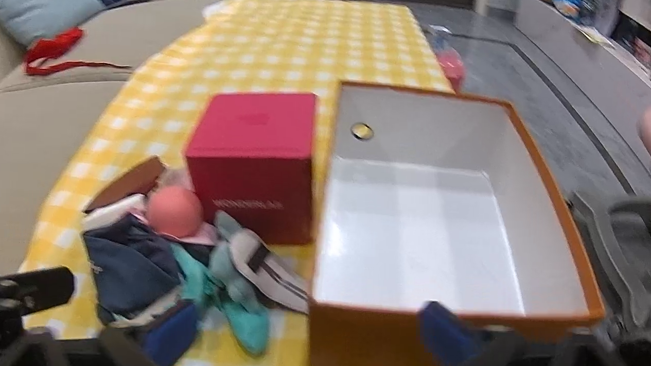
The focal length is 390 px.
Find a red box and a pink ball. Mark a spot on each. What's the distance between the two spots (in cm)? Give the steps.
Red box: pixel (249, 146), depth ~ 32.6 cm
Pink ball: pixel (175, 209), depth ~ 33.0 cm
Offset in the image plane ~ 8.7 cm
Depth offset = 33.0 - 32.6 = 0.4 cm
Distance = sqrt(offset in the image plane**2 + depth offset**2) = sqrt(8.7**2 + 0.4**2) = 8.7 cm
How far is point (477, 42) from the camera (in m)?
1.934
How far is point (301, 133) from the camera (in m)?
0.336
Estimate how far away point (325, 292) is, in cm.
35.4
